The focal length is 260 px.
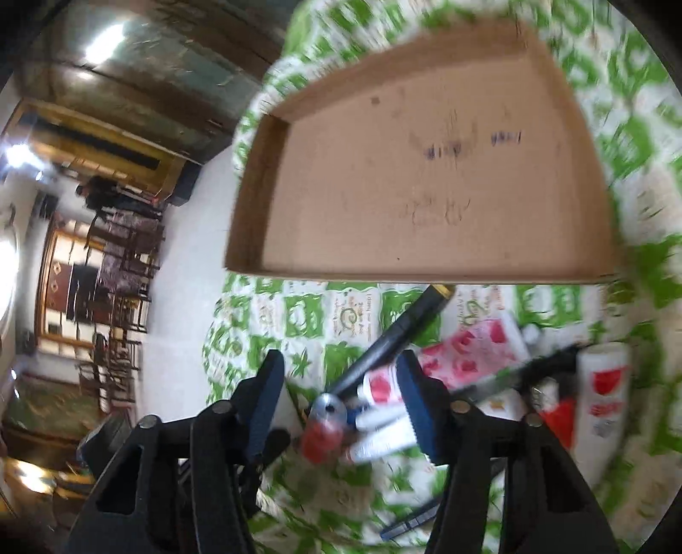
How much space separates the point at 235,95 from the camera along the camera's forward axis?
1.217m

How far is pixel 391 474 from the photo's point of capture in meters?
0.148

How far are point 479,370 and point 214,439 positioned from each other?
0.135 meters

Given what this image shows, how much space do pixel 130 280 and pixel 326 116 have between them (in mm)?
3365

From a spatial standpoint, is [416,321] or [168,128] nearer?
[416,321]

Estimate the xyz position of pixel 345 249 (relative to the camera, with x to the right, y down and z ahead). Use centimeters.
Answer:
(0.4, -2.9, 20.9)

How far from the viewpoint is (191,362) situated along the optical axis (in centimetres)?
159.9

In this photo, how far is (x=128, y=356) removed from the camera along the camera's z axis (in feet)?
8.570

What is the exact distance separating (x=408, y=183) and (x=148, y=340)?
3.372 m

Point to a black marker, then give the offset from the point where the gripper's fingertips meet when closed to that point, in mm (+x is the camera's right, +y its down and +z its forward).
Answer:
[396, 336], offset (34, -5, 32)

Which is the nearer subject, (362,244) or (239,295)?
(362,244)

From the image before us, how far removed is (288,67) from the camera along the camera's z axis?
0.814ft

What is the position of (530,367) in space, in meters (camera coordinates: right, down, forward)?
(0.109, 0.047, 0.115)

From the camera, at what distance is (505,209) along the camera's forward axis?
0.441 ft

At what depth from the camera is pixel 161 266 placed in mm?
2626

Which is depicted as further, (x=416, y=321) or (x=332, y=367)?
(x=332, y=367)

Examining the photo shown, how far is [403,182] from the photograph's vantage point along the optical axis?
0.600 ft

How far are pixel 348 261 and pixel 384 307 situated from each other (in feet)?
0.158

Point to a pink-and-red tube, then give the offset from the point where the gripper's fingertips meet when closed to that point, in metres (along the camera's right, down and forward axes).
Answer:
(473,345), offset (0.078, -0.001, 0.008)

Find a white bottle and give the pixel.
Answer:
(602,391)
